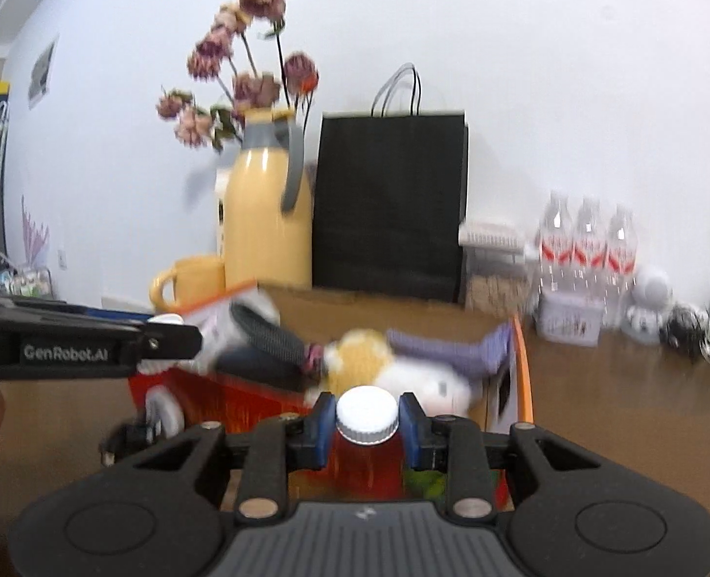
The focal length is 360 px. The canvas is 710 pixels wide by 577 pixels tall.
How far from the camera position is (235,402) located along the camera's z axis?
0.735 feet

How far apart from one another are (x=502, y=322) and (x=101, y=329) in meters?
0.36

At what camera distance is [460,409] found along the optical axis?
0.24 metres

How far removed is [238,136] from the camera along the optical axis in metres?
0.62

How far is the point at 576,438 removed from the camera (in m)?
0.26

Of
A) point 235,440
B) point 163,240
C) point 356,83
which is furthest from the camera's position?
point 163,240

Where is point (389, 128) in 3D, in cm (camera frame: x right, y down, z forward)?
(5.4, -26.0, 54.8)

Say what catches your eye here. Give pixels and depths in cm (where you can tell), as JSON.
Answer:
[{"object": "box", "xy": [367, 456], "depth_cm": 19.8}, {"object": "dark braided cable", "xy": [268, 336]}]

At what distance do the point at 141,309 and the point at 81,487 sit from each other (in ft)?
3.88

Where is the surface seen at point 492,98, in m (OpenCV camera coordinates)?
(0.244, -0.349, 0.563)

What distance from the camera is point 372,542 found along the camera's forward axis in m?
0.04

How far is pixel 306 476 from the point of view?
0.730ft

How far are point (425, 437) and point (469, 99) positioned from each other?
0.65 m

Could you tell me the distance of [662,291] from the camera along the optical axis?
17.97 inches

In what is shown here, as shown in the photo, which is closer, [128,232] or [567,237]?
[567,237]

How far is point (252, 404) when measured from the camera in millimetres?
219

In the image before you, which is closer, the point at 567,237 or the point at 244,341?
the point at 244,341

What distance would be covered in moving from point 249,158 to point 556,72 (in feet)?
1.82
